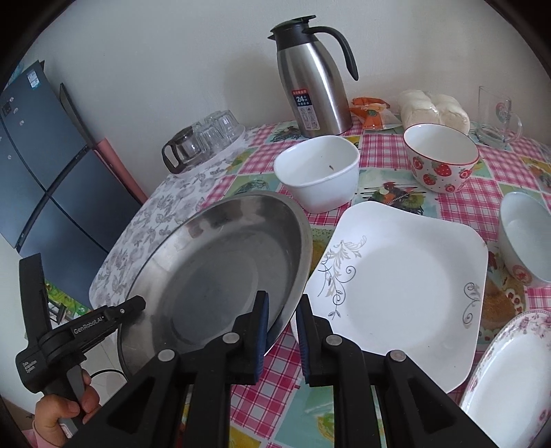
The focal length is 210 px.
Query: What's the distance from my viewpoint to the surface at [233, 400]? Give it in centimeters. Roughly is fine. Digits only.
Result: 16
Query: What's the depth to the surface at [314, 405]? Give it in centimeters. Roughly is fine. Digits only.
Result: 14
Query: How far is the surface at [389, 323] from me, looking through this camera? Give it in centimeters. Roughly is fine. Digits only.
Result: 16
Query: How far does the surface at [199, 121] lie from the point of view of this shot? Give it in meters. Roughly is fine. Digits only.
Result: 0.63
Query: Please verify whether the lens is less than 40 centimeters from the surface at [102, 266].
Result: no
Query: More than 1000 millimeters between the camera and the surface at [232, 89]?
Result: no
